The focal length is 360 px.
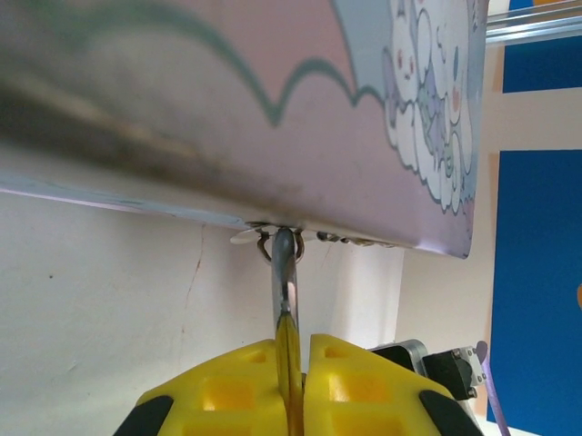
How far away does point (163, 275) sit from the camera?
4.52 inches

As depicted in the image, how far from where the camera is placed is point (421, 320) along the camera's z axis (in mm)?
566

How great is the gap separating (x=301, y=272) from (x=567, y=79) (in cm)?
64.1

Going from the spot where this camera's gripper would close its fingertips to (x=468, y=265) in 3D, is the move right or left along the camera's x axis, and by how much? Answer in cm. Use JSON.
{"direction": "right", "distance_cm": 27.9}

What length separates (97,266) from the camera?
94 mm

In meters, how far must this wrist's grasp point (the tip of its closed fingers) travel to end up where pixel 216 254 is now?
0.06

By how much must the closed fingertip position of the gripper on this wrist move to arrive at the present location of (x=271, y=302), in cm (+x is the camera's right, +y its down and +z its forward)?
(-1.2, 0.8, 8.7)

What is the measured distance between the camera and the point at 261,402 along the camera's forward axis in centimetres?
6.2

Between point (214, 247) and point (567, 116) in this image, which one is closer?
point (214, 247)

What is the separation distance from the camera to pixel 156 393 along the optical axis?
6.3 cm

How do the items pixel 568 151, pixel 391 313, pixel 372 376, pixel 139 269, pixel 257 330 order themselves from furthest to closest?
1. pixel 568 151
2. pixel 391 313
3. pixel 257 330
4. pixel 139 269
5. pixel 372 376

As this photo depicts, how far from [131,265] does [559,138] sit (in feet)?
2.22

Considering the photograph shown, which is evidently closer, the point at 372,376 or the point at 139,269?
the point at 372,376

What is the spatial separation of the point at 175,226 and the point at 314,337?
0.06m

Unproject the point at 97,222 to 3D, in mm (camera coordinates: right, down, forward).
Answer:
(-51, 1, 93)

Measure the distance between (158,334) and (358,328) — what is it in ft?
0.83

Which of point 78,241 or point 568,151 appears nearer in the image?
point 78,241

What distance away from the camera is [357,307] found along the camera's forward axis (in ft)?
1.07

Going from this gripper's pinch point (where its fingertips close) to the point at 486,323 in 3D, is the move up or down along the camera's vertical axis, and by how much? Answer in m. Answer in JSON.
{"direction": "down", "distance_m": 0.124}

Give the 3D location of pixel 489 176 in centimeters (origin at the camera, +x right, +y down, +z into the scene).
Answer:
(32.9, -6.8, 58.9)

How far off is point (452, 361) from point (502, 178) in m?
0.50

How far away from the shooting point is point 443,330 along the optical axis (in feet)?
1.81

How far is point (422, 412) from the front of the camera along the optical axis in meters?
0.06

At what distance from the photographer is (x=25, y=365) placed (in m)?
0.08

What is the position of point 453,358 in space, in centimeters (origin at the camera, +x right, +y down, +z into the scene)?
(8.2, 7.1, 18.0)

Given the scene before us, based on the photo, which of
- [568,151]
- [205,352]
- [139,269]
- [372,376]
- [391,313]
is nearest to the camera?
[372,376]
